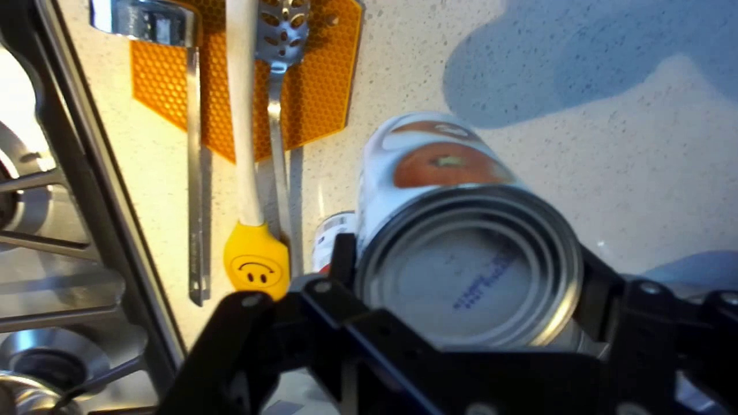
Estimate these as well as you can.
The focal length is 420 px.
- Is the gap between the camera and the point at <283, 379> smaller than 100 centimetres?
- yes
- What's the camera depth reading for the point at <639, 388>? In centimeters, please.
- 7.4 centimetres
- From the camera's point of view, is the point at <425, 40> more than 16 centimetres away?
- yes
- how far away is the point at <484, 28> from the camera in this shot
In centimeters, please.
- 34.5 centimetres
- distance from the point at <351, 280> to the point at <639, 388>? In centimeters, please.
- 8.2 centimetres
